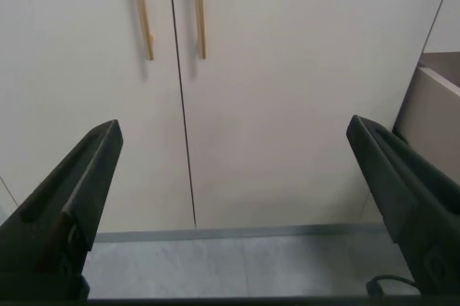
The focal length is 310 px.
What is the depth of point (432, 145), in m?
0.50
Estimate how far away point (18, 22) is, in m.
0.46
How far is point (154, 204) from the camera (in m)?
0.71
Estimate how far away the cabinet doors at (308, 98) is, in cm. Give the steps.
True span ≈ 40.1 cm
Opposite edges: (183, 98), (402, 98)
Span in pixels = 402 - 183 = 219 px
Distance from the camera = focal length * true span / span in pixels = 310 * 40.1 / 219 = 56.8 cm
